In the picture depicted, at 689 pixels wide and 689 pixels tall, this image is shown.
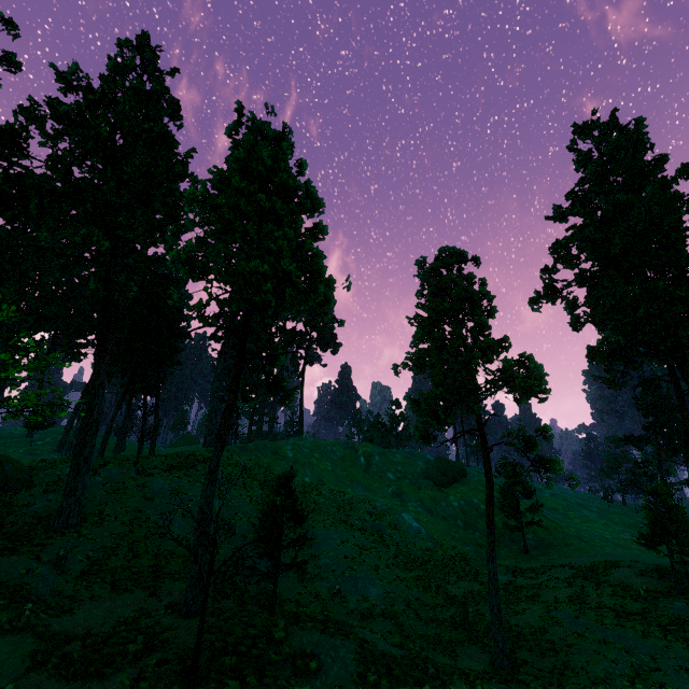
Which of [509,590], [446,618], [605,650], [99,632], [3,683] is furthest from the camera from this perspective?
[509,590]

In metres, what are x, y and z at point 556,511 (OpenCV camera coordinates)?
(32.72, 25.89, 53.28)

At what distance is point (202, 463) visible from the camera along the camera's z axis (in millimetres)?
28516

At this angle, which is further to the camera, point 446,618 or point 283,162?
point 446,618

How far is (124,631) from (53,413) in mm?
13978

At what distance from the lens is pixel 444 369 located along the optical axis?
19.8m

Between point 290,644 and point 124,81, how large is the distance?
126ft

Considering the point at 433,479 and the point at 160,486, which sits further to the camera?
the point at 433,479

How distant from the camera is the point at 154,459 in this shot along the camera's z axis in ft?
96.5

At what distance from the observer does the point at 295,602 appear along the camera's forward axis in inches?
759

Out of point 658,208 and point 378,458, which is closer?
point 658,208

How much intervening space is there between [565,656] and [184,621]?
1873cm

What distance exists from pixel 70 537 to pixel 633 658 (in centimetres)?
2795

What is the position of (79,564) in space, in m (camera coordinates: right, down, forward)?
(-12.35, 10.24, 16.03)

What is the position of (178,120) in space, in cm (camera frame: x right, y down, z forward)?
(-1373, -1853, 2844)

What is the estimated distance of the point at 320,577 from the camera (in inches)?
882

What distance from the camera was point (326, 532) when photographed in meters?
26.8

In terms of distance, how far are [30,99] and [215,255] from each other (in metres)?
19.2

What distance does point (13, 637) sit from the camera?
34.1 ft

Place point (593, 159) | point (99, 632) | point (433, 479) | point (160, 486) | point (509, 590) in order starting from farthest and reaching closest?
point (433, 479) → point (593, 159) → point (509, 590) → point (160, 486) → point (99, 632)

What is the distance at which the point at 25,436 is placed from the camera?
54.1 meters

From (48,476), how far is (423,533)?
32202mm

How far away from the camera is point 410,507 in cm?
3969
